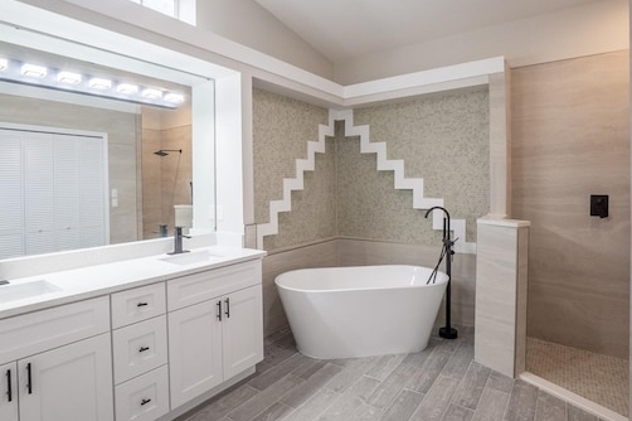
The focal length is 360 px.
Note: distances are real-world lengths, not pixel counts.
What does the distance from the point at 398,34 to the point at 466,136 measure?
1172 mm

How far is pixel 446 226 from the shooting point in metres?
3.40

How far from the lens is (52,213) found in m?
2.07

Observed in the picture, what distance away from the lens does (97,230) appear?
2278 mm

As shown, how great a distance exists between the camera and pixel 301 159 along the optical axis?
3.63 meters

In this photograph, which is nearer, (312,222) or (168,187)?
(168,187)

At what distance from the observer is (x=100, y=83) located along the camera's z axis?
2.30 metres

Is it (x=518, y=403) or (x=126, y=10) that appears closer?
(x=126, y=10)

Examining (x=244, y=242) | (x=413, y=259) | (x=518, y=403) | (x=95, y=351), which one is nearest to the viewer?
(x=95, y=351)

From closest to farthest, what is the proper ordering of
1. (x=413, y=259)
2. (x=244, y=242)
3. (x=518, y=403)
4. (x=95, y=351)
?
(x=95, y=351) → (x=518, y=403) → (x=244, y=242) → (x=413, y=259)

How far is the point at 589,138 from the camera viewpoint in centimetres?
290

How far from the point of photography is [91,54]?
216 cm

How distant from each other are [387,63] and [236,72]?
1.79 metres

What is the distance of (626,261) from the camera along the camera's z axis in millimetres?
2875

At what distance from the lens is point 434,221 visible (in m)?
3.54

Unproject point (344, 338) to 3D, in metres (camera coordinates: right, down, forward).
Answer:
(0.21, 0.98, 2.87)

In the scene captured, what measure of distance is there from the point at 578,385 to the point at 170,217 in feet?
10.1

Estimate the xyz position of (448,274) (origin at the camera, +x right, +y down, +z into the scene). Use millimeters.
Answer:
(1156, 548, 3273)

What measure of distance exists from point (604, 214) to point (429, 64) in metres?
1.92

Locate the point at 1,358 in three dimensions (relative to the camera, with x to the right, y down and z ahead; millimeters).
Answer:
(-1249, 585, 1433)

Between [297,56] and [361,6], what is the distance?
80cm

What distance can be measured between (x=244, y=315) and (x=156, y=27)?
76.1 inches

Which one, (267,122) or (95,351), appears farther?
(267,122)
